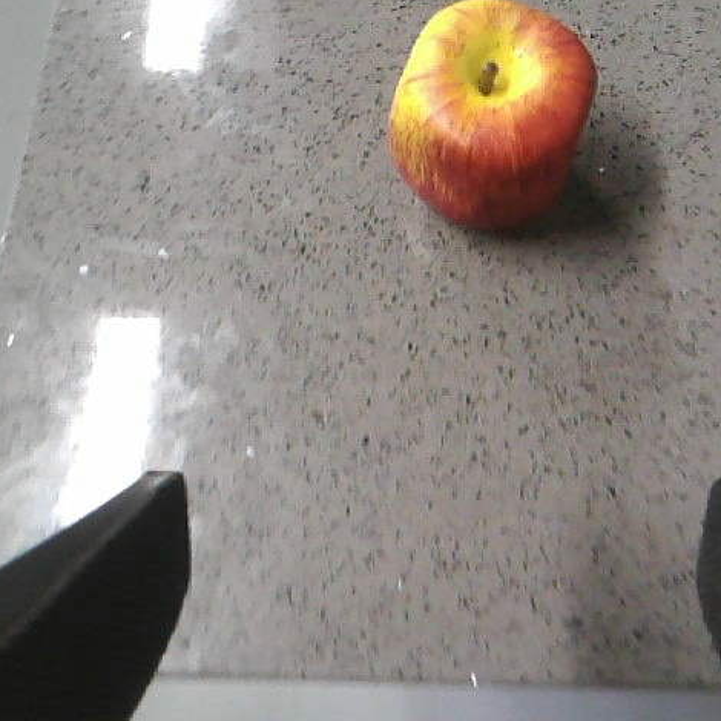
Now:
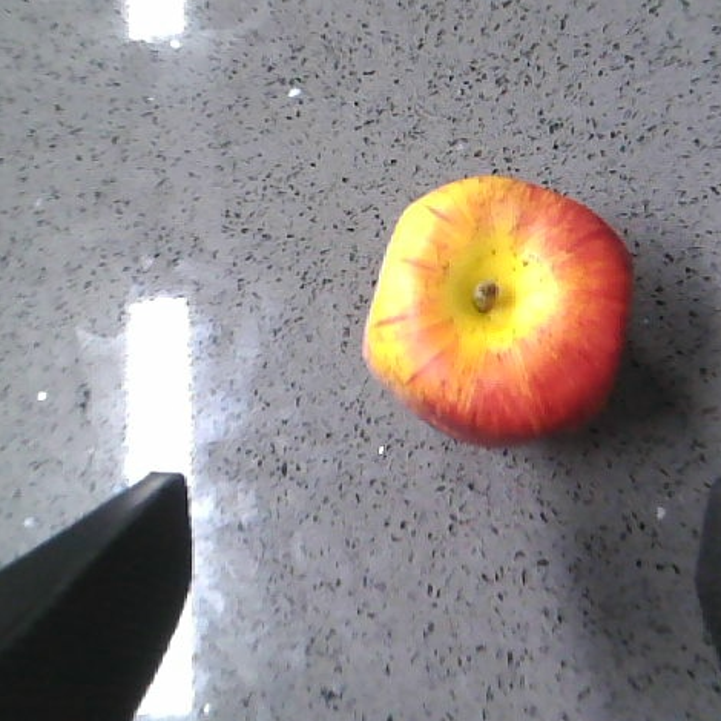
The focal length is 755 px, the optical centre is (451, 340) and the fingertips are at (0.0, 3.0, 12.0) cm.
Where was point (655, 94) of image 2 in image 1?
[627, 11]
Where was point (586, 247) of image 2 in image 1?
[565, 47]
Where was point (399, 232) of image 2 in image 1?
[430, 24]
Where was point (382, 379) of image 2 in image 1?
[402, 136]
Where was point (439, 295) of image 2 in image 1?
[455, 63]
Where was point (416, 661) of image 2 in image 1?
[393, 398]
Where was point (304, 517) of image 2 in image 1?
[315, 285]
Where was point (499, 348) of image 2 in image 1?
[494, 105]
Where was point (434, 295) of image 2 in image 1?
[452, 63]
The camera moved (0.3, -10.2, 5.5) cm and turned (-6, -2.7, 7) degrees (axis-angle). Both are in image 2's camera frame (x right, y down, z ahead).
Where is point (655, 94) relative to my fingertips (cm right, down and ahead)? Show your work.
Match in image 1: (627, 11)
Lens distortion: small
With the camera's turn undone = (627, 11) rotated by (6, 2.7, -7) degrees = (626, -115)
Disparity in y = -115 - 94 = -209 px
Pixels from centre = -115 - 340 = -455 px
Depth = (focal length * move down - pixels from centre * move ahead) / disparity = (755 * (-10.2) - (-455) * 5.5) / (-209) = (-7701 - (-2502.5)) / (-209) = -5198.5 / (-209) = 24.9 cm
Right of the camera = (x - centre x) * depth / focal length = (655 - 451) * 24.9 / 755 = 6.7 cm
Down from the camera = (y - centre y) * depth / focal length = (94 - 340) * 24.9 / 755 = -8.1 cm
Offset = (right, down, depth) - fingertips = (6.7, -8.1, 24.9) - (0.0, 3.0, 12.0) = (6.7, -11.1, 12.9) cm
Between the fingers? no
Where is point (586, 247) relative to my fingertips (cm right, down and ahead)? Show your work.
Match in image 1: (565, 47)
Lens distortion: small
With the camera's turn undone = (565, 47) rotated by (6, 2.7, -7) degrees = (564, -66)
Disparity in y = -66 - 247 = -313 px
Pixels from centre = -66 - 340 = -406 px
Depth = (focal length * move down - pixels from centre * move ahead) / disparity = (755 * (-10.2) - (-406) * 5.5) / (-313) = (-7701 - (-2233)) / (-313) = -5468 / (-313) = 17.5 cm
Right of the camera = (x - centre x) * depth / focal length = (586 - 451) * 17.5 / 755 = 3.1 cm
Down from the camera = (y - centre y) * depth / focal length = (247 - 340) * 17.5 / 755 = -2.2 cm
Offset = (right, down, depth) - fingertips = (3.1, -2.2, 17.5) - (0.0, 3.0, 12.0) = (3.1, -5.2, 5.5) cm
Between the fingers? no
